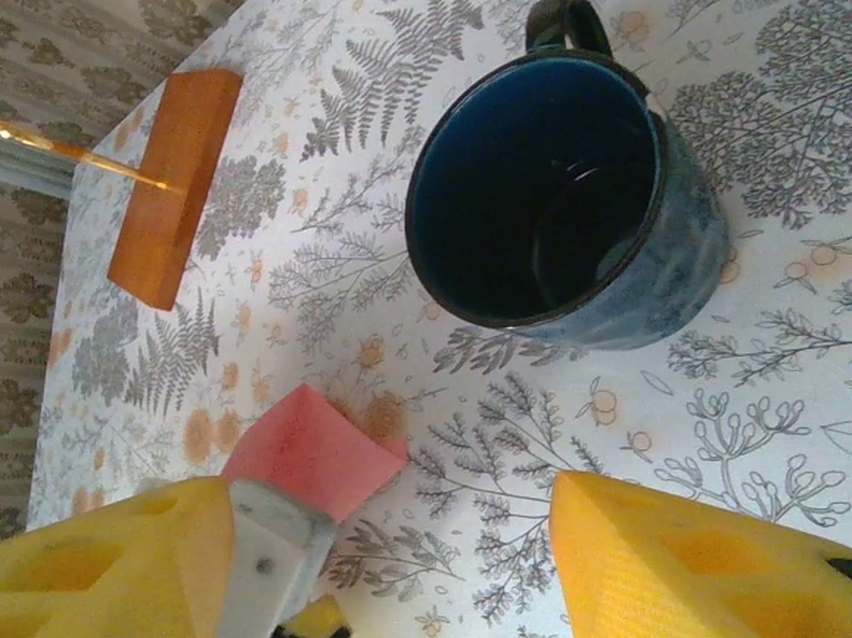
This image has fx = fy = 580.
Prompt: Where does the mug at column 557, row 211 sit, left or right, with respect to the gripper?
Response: I'm going with right.

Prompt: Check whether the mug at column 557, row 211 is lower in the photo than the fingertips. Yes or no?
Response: No.

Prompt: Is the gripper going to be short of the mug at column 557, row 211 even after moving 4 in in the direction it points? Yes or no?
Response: Yes

